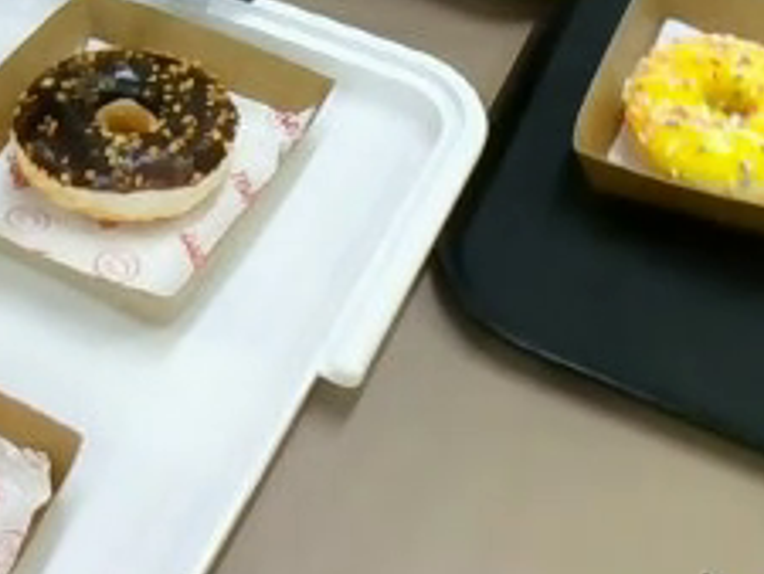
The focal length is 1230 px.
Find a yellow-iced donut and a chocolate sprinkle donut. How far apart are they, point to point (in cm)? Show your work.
Yellow-iced donut: at (724, 113), depth ≈ 53.2 cm
Chocolate sprinkle donut: at (120, 120), depth ≈ 51.9 cm
Offset across the image ≈ 27.1 cm
Depth offset = 53.2 - 51.9 = 1.3 cm
Total distance = √(offset across the image² + depth offset²) = √(27.1² + 1.3²) = 27.1 cm
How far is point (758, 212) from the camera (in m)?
0.507
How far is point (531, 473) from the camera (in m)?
0.453
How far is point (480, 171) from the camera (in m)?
0.546
